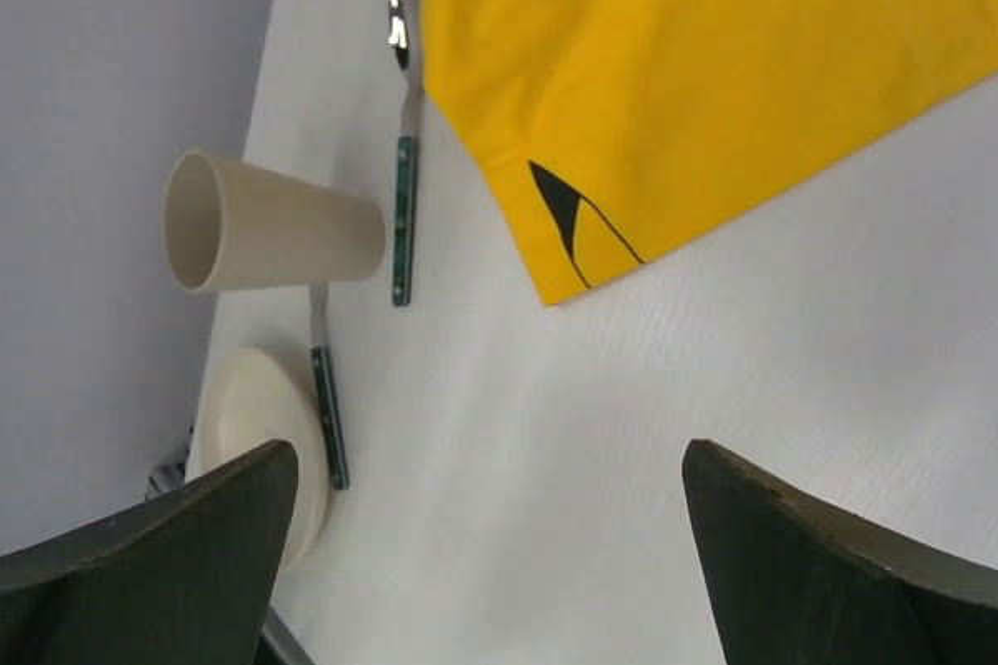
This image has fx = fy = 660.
is the cup near (x=247, y=224) left of the gripper?
Answer: yes
In the camera view, which horizontal direction from the gripper is the yellow cloth near (x=668, y=90) in?
Answer: right
Would the gripper's fingertips be past the cup near (x=247, y=224) after a 0.4 m push forward?
Answer: yes
